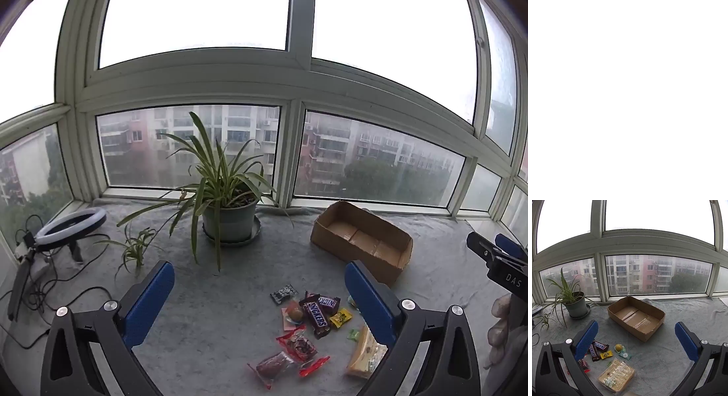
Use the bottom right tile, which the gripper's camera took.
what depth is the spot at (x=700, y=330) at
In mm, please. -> 357
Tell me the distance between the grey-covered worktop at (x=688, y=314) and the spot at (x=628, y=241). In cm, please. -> 53.3
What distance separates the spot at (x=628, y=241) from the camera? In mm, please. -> 409
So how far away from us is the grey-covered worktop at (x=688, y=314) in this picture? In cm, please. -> 46.9
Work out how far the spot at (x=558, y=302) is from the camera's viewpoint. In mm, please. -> 364
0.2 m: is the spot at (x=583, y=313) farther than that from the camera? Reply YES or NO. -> YES
